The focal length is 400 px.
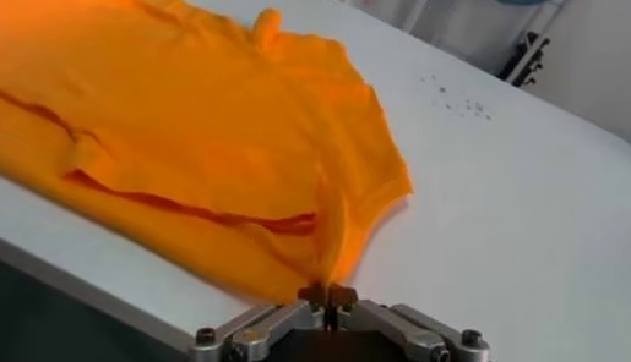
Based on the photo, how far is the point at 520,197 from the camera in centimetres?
41.9

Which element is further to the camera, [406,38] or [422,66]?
[406,38]

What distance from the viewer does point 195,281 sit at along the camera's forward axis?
24.2 centimetres

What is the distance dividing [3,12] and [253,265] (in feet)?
1.015

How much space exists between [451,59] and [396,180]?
40.2cm

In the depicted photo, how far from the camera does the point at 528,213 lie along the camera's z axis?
40.3 centimetres

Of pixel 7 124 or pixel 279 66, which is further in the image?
pixel 279 66

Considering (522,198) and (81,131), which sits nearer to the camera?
(81,131)

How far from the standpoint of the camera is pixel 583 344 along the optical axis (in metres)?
0.297

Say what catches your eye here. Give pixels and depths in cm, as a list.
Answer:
- T-shirt (332, 246): 26.0 cm

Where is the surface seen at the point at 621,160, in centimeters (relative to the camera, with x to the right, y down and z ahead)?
(45.1, -2.9, 59.8)

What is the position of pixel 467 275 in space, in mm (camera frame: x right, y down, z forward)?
(116, 73, 307)

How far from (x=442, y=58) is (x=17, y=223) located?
0.601m

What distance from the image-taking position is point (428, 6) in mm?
1722

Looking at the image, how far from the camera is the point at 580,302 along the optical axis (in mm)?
332

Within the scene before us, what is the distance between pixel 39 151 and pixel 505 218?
15.08 inches

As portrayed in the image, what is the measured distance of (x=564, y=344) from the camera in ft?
0.952

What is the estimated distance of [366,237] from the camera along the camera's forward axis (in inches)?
11.56
